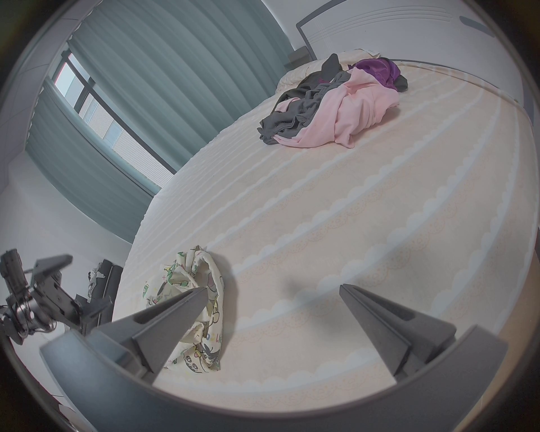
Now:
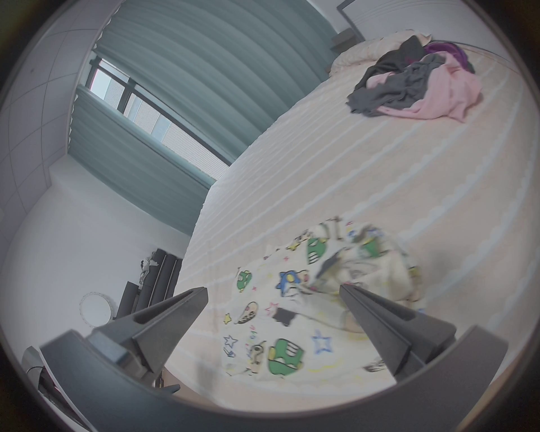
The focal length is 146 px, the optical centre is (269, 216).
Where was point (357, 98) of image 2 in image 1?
[265, 124]
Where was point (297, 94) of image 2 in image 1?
[244, 108]
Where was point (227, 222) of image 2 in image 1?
[153, 238]
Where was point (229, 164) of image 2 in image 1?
[174, 173]
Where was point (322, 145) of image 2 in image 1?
[226, 171]
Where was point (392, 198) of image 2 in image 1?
[240, 233]
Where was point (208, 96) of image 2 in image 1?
[158, 104]
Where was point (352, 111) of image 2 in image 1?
[260, 137]
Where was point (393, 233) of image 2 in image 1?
[229, 265]
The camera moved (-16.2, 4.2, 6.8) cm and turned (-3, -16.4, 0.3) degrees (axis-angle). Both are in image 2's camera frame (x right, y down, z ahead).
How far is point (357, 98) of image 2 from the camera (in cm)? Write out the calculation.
Same point in image 1: (265, 124)
Lens distortion: too large to triangulate
Depth: about 31.3 cm
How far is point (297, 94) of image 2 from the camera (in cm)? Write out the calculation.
Same point in image 1: (244, 108)
Lens distortion: too large to triangulate
Depth: about 111.5 cm
